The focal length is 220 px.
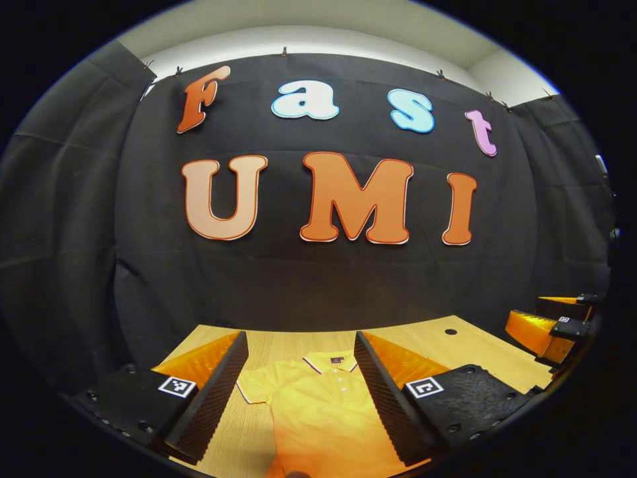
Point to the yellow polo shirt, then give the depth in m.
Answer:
[321,404], 0.332 m

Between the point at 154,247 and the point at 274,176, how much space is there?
20.37 inches

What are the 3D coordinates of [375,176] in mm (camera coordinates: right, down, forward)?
(194, -237, 664)

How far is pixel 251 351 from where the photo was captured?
0.545m

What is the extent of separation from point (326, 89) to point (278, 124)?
0.262 metres

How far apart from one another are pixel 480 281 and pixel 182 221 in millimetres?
1280

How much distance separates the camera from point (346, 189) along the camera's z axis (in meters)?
0.670

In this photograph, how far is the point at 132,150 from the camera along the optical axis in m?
0.533

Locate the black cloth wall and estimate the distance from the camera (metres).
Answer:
(301, 279), 0.712 metres

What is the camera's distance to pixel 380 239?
26.95 inches

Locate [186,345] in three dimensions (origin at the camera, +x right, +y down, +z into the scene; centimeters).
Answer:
(-41.8, 39.0, 50.2)

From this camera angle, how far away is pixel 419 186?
67.8 cm

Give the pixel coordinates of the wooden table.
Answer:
[474, 352]

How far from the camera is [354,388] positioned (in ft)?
1.278

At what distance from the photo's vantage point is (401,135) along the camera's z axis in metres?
0.654

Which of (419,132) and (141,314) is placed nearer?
(141,314)

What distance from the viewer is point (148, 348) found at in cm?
51.5

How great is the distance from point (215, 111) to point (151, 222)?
53.6 cm
